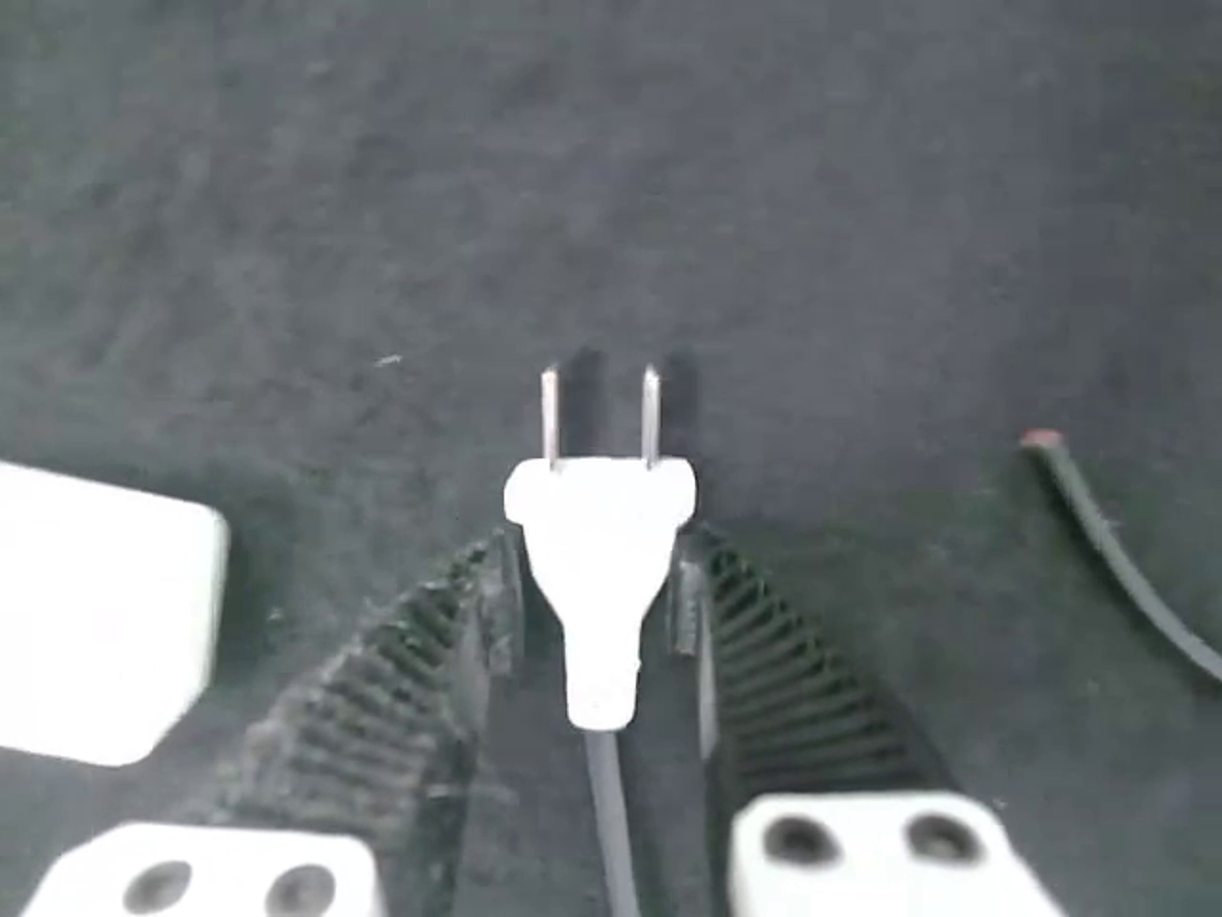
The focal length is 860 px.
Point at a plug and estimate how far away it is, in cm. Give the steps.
Location: (596, 518)
Edges: (506, 515), (669, 563)
Span in the image = sqrt((669 - 506)^2 + (563 - 515)^2) = 170 px
Physical span ≈ 2.3 cm
Distance = focal length * physical span / span in the image = 860 * 2.3 / 170 = 11.6 cm
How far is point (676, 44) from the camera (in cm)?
10.7
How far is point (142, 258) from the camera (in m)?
0.111
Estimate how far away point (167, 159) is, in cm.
10.8
